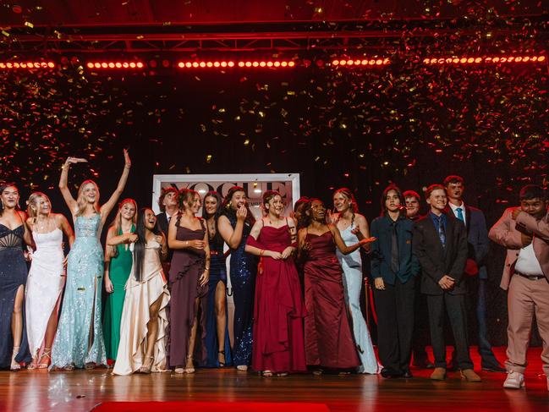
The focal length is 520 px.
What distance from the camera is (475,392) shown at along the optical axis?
402 centimetres

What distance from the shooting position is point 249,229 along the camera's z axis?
584cm

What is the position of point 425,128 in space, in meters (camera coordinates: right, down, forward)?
(2.28, -1.18, 7.96)

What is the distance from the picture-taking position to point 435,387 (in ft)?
13.9

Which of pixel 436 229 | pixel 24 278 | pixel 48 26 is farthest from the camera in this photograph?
pixel 48 26

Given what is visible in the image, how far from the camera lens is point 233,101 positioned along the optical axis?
819 cm

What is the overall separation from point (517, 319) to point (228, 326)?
339cm

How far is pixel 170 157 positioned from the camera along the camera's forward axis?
318 inches

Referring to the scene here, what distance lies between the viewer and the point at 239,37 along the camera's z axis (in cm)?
754

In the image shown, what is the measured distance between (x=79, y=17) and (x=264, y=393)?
5.89 metres

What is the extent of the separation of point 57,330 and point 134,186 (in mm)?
2920

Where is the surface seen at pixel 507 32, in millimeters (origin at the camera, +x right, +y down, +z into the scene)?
(3214, -2387, 7223)

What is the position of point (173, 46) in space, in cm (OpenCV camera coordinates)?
(-148, -234, 771)

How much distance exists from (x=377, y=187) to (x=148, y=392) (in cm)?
493

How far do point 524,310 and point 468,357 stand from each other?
652 mm

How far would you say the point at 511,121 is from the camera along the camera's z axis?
784cm

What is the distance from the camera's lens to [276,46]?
7727mm

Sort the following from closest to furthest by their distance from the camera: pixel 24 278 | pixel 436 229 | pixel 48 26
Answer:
pixel 436 229, pixel 24 278, pixel 48 26

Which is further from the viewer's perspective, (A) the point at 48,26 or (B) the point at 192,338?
(A) the point at 48,26

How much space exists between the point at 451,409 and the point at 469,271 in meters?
2.13

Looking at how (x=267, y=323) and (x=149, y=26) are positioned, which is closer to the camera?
(x=267, y=323)

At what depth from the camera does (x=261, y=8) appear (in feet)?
23.7

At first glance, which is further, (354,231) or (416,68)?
(416,68)
